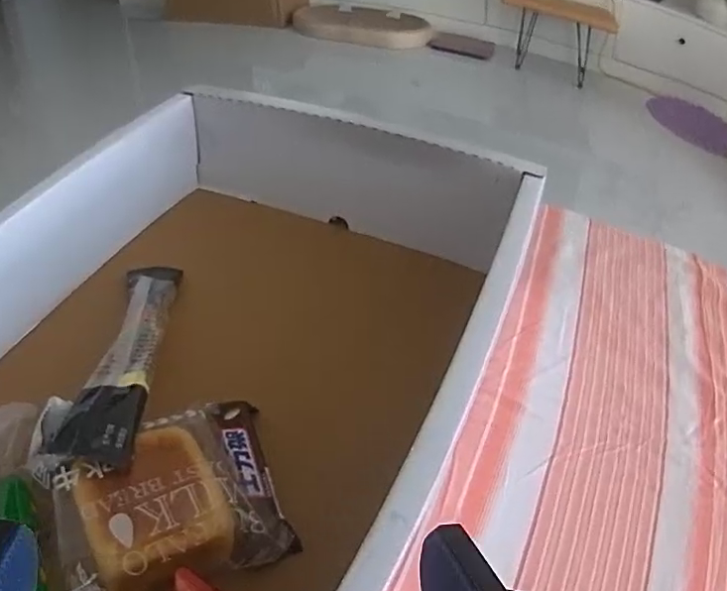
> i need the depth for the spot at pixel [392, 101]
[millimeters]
2008 millimeters.
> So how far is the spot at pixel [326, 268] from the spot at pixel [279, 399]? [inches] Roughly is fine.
5 inches.
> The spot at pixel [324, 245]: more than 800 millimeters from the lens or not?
No.
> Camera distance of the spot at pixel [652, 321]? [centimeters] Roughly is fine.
47 centimeters.
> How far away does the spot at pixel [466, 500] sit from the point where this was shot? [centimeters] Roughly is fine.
33 centimeters.
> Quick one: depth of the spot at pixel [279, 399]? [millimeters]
370 millimeters.
